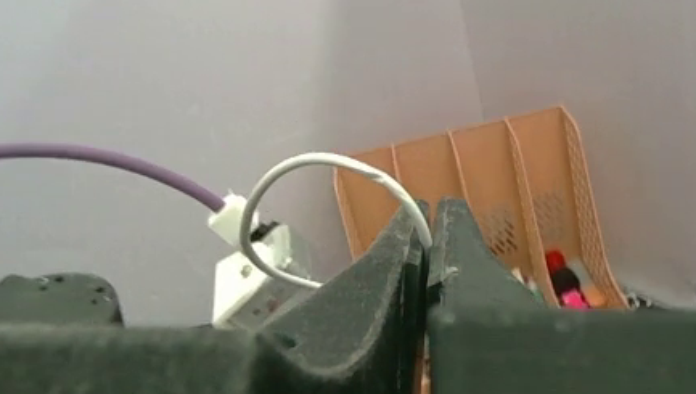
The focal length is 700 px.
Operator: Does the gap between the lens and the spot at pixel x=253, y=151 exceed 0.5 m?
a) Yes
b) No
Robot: a
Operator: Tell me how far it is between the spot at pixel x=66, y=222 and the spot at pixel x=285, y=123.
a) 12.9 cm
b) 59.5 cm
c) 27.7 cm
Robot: c
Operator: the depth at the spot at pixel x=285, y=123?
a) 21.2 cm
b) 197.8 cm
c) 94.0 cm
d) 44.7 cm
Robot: c
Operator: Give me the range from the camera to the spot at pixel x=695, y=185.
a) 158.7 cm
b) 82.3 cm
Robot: b
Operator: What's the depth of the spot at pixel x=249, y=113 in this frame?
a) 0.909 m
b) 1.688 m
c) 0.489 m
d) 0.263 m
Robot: a
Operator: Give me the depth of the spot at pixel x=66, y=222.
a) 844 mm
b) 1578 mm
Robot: a
